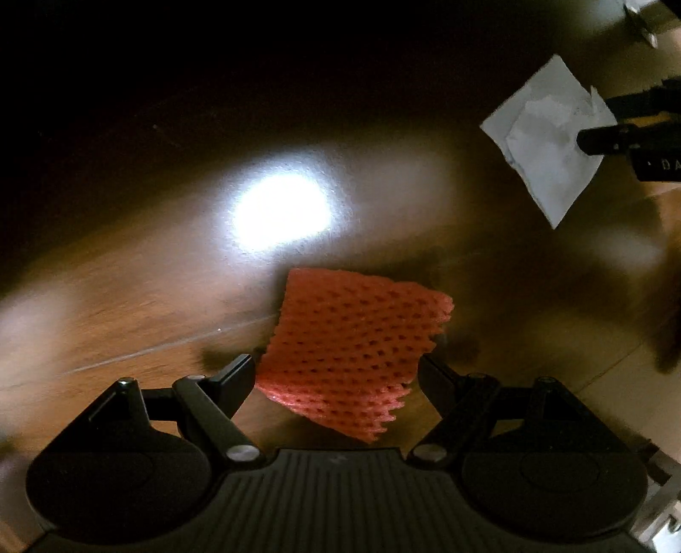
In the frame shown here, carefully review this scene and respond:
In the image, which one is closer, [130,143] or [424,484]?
[424,484]

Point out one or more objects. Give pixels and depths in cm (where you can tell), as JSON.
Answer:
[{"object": "red foam net", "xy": [353, 353]}, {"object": "wooden floor", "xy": [127, 323], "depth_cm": 15.3}]

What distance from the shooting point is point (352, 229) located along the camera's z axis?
0.513 ft

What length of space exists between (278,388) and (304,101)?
0.14 m

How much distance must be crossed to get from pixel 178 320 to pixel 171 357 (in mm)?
23

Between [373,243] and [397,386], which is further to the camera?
[373,243]

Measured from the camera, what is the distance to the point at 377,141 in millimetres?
149

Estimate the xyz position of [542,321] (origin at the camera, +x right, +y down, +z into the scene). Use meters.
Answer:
(0.131, 0.024, 0.176)

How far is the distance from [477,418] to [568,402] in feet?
0.10

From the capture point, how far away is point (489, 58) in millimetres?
145

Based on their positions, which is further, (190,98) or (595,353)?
(595,353)

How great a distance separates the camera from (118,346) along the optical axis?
0.509ft

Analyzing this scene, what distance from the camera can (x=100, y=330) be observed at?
0.501ft

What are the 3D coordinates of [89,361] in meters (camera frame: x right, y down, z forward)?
(-0.160, 0.049, 0.155)

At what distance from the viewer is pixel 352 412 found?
0.13 metres

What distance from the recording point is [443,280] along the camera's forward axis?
0.539ft

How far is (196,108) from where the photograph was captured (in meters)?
0.14

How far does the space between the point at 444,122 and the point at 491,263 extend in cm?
8.2
